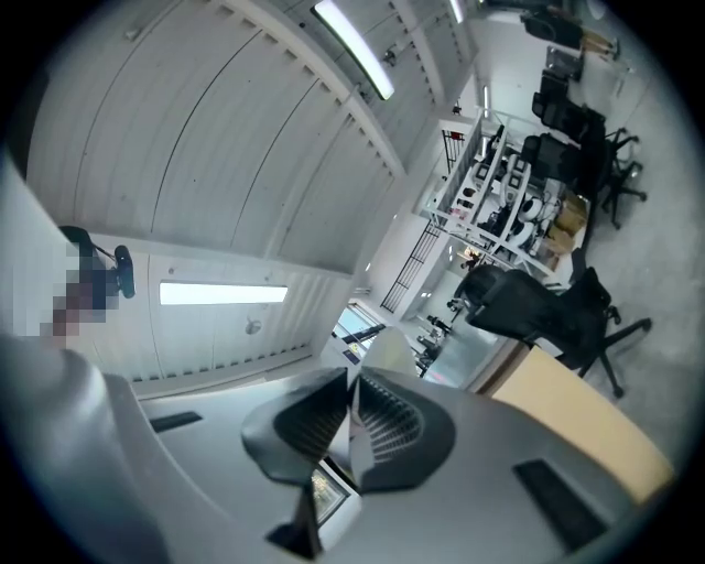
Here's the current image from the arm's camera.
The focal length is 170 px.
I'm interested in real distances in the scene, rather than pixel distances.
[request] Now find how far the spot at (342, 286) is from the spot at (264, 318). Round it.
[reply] Around 1.3m
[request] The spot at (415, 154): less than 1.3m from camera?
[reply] No
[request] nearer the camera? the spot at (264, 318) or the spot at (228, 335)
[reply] The spot at (228, 335)
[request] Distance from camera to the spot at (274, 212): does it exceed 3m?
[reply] No
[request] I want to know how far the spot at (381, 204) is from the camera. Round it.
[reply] Around 2.5m
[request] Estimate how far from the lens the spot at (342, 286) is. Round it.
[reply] Around 2.8m
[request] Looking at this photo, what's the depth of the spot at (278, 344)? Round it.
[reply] Around 2.5m
